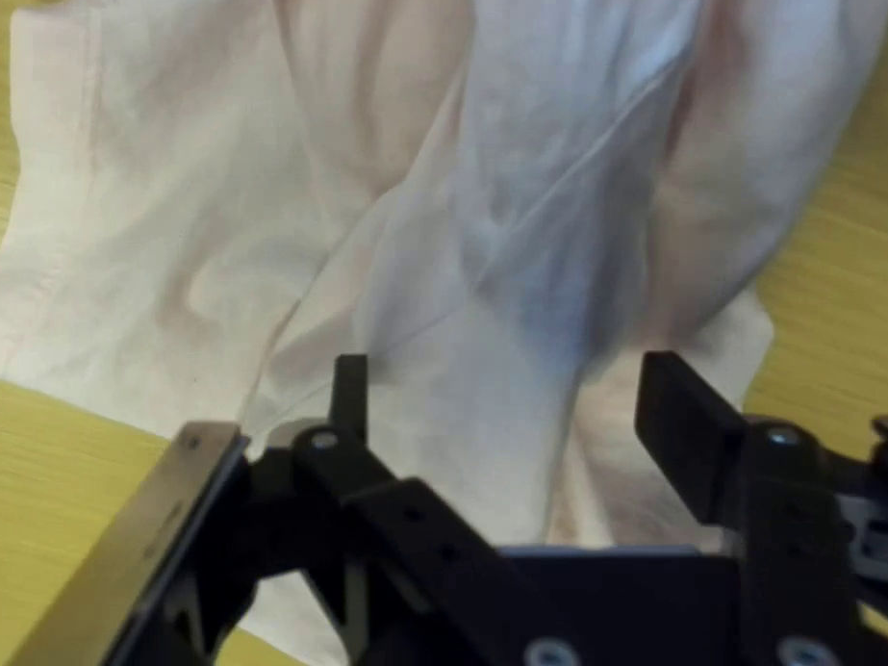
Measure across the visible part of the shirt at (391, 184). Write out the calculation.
Real size ~ 19.1 cm
Edges: (10, 93), (756, 272)
Apparent size = sqrt((756 - 10)**2 + (272 - 93)**2) = 767 px
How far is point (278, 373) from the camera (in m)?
0.200
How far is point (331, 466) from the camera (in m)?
0.114
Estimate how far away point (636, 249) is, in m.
0.168
